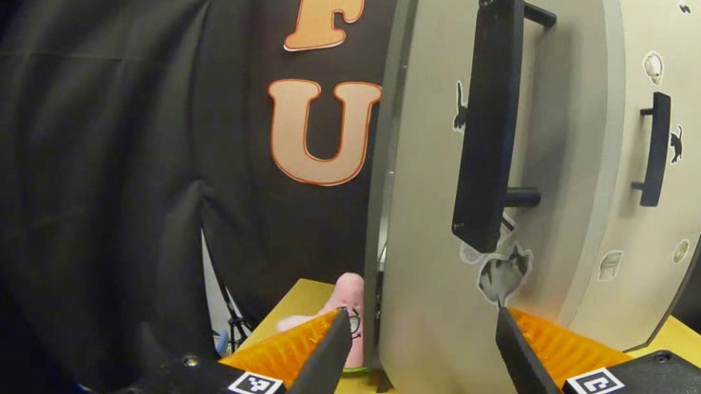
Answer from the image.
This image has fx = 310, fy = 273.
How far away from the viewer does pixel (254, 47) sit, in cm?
85.5
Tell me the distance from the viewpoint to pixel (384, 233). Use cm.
35.9
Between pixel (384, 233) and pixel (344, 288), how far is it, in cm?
20.0
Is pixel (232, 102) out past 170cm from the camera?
Nope
